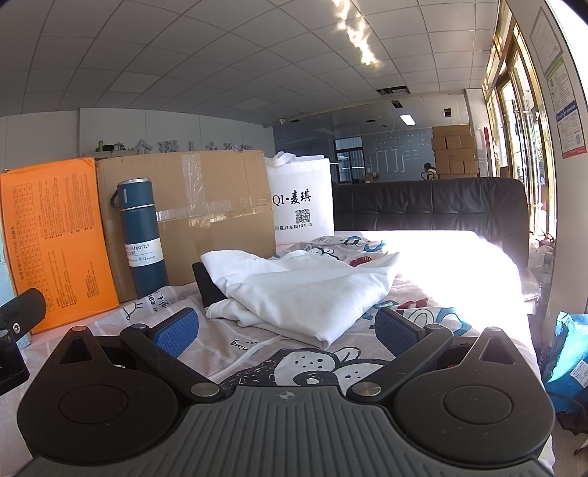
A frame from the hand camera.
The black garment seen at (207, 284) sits 14 in from the camera.
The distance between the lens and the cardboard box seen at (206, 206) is 21 in.
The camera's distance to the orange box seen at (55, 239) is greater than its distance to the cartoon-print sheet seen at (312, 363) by 4 in.
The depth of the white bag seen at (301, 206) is 30 in.
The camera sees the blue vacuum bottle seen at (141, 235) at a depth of 15 in.
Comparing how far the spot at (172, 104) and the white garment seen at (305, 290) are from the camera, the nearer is the white garment seen at (305, 290).
